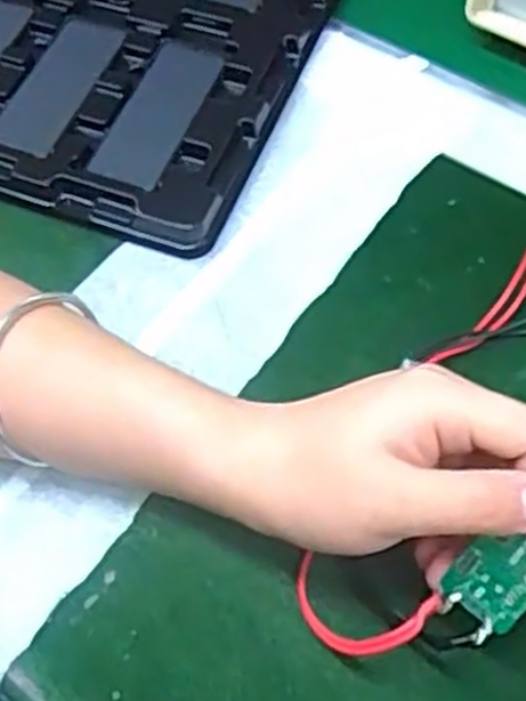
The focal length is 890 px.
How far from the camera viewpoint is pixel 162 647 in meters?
0.329

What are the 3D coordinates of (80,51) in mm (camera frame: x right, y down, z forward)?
(-99, -161, 458)

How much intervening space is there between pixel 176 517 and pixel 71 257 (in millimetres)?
137

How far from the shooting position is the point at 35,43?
0.462m

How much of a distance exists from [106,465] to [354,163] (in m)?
0.199

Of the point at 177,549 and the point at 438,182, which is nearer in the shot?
the point at 177,549

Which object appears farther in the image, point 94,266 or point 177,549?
point 94,266

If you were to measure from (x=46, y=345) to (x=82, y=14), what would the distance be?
0.780 feet

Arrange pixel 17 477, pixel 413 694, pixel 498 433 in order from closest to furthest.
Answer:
pixel 498 433 → pixel 413 694 → pixel 17 477

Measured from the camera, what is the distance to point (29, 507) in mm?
353

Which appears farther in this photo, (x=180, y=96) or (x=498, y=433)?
(x=180, y=96)

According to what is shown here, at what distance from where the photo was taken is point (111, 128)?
17.09 inches

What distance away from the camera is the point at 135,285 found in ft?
1.324

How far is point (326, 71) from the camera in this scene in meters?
0.461

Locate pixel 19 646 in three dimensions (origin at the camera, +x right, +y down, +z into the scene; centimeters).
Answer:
(-8.9, 10.6, 33.1)

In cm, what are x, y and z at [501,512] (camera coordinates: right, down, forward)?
(7.1, 4.7, 27.8)

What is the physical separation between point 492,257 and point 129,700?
240 mm

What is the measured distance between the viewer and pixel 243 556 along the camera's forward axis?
34.5cm

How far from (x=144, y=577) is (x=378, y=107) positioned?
259 mm

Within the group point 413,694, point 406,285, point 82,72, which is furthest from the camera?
point 82,72

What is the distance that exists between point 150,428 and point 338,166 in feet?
0.603

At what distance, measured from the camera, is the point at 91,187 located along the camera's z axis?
410 millimetres

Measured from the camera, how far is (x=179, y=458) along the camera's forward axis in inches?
12.25
